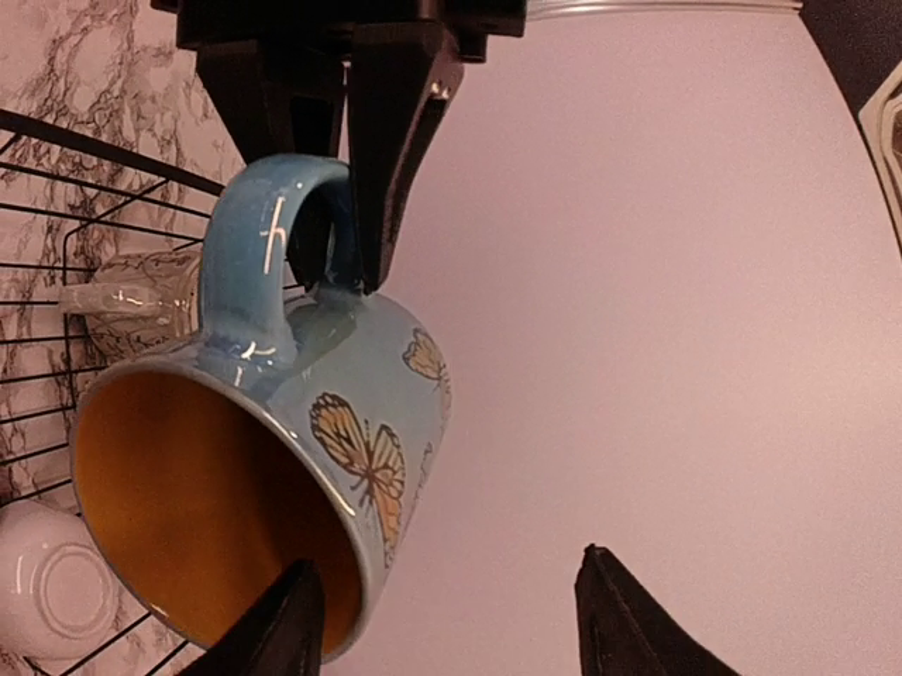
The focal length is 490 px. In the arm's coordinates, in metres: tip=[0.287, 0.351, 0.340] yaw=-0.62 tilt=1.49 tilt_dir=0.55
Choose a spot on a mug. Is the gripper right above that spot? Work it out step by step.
Mug: at (303, 438)
Spot straight below the gripper: (171, 566)
Offset right in the picture ≈ -0.037 m, ignoring height (the point only appears right of the landing spot because of the viewpoint)
Offset up in the picture ≈ 0.017 m
Picture right, in the arm's axes = (cos(yaw), sin(yaw)) = (cos(-0.62), sin(-0.62)) = (0.814, -0.581)
Picture up, in the arm's axes = (-sin(yaw), cos(yaw)) = (0.581, 0.814)
Move = offset right * picture right + offset up * picture up = -0.037 * (0.814, -0.581) + 0.017 * (0.581, 0.814) = (-0.020, 0.035) m
Goal = tip + move = (0.287, 0.351) + (-0.020, 0.035) = (0.267, 0.386) m
Distance to move = sqrt((-0.020)^2 + 0.035^2) = 0.040 m
Lined up (within 0.02 m)? 0.040 >= 0.02, so no
